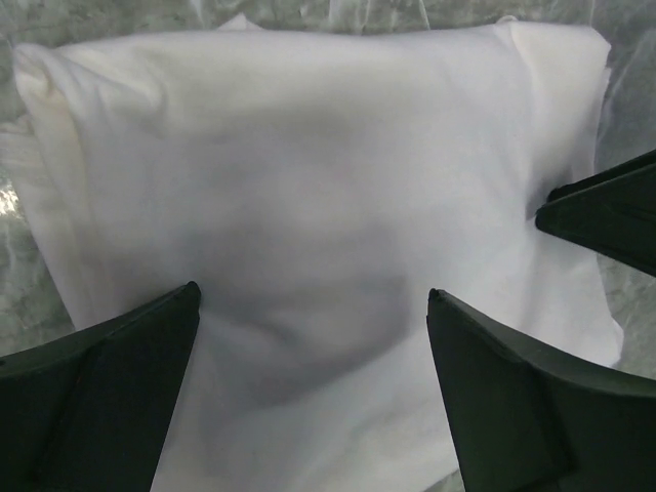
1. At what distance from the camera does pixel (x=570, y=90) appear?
Estimated at 9.0 inches.
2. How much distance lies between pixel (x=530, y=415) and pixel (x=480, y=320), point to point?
Looks like 1.5 inches.
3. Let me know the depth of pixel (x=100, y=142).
The depth is 5.1 inches.
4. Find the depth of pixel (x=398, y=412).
I'd estimate 7.4 inches.
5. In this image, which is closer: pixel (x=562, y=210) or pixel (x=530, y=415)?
Looks like pixel (x=530, y=415).
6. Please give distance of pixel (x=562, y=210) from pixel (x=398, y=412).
I'd say 5.1 inches.
